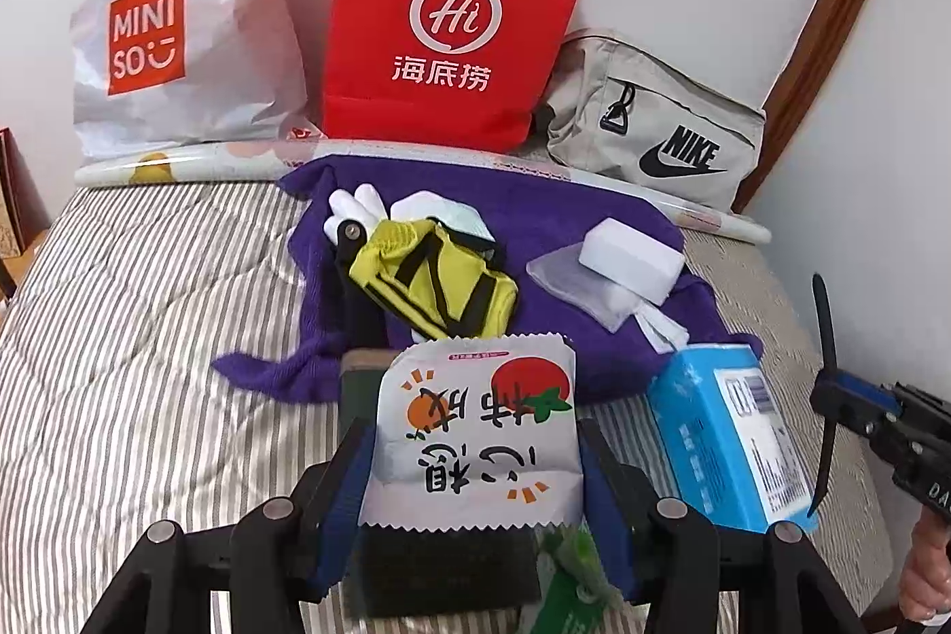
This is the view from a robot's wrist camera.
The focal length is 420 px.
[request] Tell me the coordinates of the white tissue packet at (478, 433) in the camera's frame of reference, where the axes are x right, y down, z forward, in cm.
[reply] [0.1, 3.1, 11.2]
